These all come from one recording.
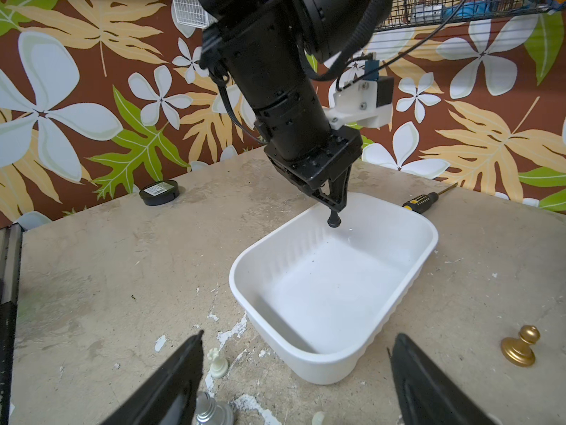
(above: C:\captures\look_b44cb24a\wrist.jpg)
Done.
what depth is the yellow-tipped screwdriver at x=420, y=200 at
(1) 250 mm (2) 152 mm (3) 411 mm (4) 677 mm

3

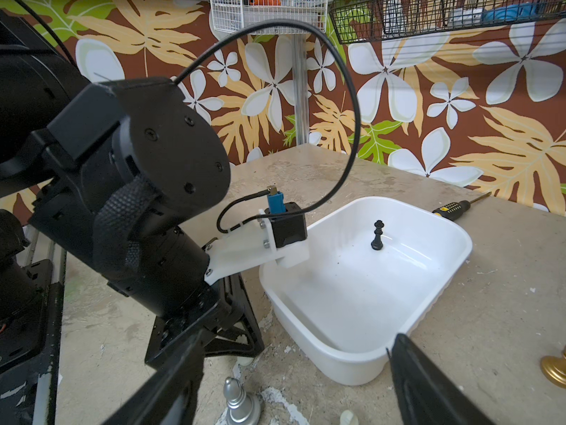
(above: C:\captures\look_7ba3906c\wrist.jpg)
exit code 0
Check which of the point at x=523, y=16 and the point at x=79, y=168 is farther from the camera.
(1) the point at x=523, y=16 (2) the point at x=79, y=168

1

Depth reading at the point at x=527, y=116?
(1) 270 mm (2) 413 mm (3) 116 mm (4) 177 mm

2

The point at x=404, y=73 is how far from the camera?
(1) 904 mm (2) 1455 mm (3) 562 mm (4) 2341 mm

3

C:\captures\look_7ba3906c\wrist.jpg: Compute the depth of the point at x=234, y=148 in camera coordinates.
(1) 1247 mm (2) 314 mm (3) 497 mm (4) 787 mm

4

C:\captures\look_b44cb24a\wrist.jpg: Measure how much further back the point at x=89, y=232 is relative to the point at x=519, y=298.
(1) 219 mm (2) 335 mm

1

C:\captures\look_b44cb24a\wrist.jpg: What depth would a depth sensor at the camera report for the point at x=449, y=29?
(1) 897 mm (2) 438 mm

2

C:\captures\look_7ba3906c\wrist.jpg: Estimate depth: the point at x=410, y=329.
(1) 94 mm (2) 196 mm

2

